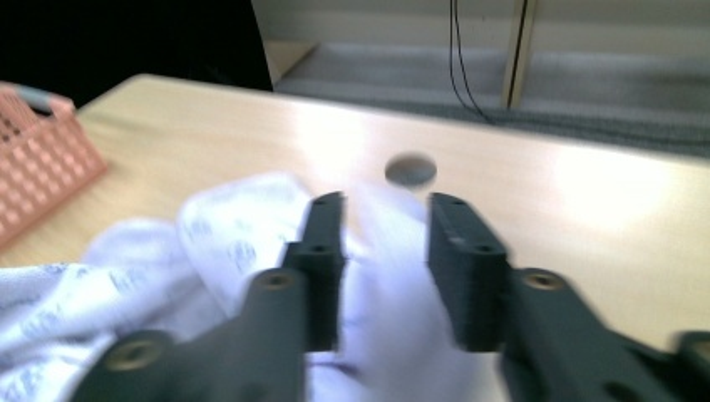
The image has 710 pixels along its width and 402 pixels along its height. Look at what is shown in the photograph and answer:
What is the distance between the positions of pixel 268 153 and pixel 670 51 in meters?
1.314

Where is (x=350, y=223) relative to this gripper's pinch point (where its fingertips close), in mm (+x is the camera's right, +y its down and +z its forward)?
(-12, 13, 203)

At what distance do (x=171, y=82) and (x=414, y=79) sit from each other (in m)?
1.265

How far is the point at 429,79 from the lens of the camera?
1.631 meters

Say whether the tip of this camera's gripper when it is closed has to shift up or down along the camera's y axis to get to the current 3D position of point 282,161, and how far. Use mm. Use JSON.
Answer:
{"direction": "up", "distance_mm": 48}

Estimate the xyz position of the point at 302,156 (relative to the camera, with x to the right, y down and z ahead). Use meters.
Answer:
(-0.056, -0.047, 0.393)

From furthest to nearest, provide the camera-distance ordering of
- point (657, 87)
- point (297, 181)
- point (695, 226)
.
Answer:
point (657, 87)
point (297, 181)
point (695, 226)

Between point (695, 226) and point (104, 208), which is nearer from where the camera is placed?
point (695, 226)

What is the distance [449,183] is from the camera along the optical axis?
329mm

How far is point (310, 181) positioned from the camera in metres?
0.363

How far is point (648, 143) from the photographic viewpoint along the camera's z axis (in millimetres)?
1195

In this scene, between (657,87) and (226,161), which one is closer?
(226,161)

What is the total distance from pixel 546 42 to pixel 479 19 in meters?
0.234

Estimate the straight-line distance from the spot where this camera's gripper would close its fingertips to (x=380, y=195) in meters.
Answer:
0.223

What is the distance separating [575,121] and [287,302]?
152.5cm

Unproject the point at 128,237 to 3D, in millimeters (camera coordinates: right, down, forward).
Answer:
(-215, 35, 344)

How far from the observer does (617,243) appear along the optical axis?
0.852 feet

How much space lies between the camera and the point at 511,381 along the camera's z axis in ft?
0.229

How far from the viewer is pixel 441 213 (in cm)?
9.3

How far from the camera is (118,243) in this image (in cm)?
34.1

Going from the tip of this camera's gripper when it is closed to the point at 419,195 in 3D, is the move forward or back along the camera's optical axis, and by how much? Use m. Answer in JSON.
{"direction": "forward", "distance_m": 0.214}

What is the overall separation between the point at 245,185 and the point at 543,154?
28.8 cm

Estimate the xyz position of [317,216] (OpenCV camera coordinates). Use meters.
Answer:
(-0.010, 0.004, 0.094)

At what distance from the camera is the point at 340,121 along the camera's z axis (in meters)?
0.426

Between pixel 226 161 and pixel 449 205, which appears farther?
pixel 226 161

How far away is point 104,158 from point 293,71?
1.596m

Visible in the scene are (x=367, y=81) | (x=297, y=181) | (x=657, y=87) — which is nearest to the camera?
(x=297, y=181)
